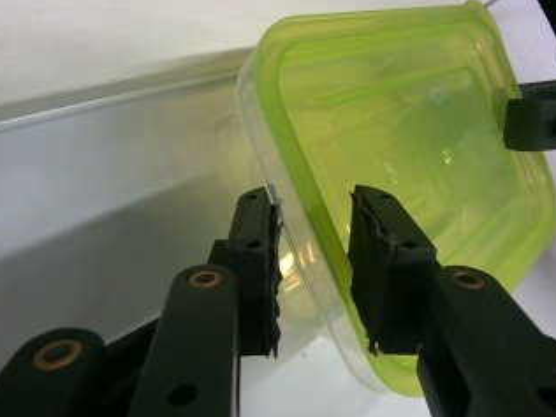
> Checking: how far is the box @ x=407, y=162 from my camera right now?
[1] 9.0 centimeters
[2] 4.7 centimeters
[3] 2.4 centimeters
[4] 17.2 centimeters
[4]
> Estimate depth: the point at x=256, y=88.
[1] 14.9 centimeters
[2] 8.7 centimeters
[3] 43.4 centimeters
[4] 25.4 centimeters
[2]
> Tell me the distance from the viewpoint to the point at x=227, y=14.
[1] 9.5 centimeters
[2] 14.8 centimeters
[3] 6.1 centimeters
[2]
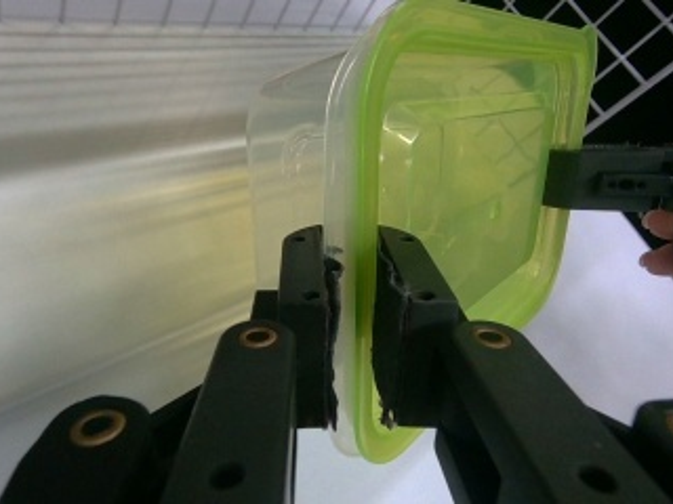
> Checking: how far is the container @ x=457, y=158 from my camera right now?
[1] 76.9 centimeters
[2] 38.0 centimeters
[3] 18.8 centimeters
[3]
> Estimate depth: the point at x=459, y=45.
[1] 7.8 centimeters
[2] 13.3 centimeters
[2]
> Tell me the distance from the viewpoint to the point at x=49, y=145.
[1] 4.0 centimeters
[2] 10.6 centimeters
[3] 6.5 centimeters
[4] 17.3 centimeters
[4]
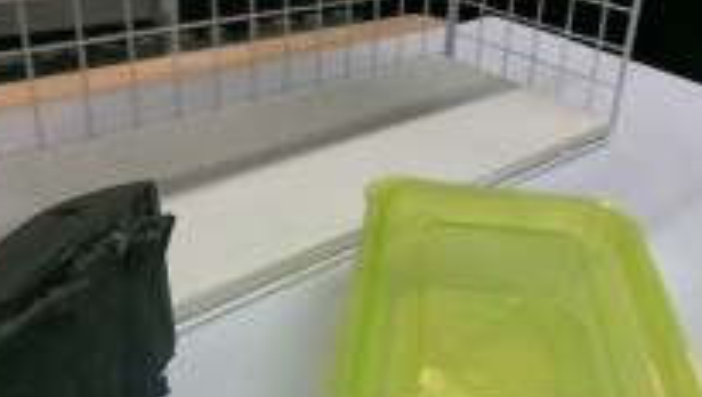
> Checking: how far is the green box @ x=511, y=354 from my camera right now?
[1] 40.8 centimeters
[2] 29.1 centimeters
[2]
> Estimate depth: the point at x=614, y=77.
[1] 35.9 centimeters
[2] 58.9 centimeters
[2]
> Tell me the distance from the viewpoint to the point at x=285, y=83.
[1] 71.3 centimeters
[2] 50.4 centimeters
[2]
